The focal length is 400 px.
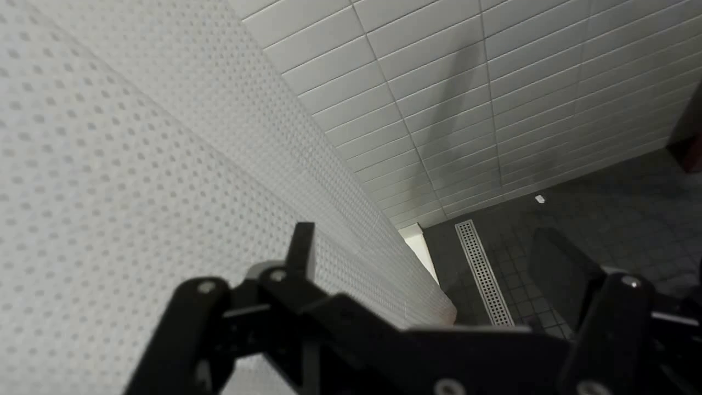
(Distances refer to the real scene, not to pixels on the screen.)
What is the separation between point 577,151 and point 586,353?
5.124ft

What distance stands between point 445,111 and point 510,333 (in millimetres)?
1078

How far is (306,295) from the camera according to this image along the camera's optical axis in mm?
105

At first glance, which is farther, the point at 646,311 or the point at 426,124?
the point at 426,124

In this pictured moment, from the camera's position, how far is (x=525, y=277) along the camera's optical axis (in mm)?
1535

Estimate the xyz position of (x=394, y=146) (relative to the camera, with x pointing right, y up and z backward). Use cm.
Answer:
(12.8, 15.5, -121.0)

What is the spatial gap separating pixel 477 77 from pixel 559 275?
97.8 centimetres

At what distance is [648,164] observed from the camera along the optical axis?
1.520 metres

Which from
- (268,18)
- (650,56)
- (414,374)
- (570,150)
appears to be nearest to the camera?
(414,374)

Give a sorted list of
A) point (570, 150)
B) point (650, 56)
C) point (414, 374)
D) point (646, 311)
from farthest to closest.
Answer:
point (570, 150), point (650, 56), point (646, 311), point (414, 374)

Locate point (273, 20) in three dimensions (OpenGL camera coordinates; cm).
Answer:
(-15.5, 35.4, -79.9)

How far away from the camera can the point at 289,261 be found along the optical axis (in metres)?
0.125

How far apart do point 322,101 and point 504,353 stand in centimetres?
95.4

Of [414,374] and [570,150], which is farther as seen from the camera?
[570,150]

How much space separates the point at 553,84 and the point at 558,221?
66.6cm

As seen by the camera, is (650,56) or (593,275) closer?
(593,275)

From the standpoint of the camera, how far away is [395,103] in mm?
1050

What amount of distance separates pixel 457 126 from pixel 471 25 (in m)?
0.343

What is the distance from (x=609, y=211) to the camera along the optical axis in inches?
59.41

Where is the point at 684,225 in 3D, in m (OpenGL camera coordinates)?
(1.147, -0.093, -1.389)

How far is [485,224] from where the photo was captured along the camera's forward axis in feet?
5.526

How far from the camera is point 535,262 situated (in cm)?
15.8

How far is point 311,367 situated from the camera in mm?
98
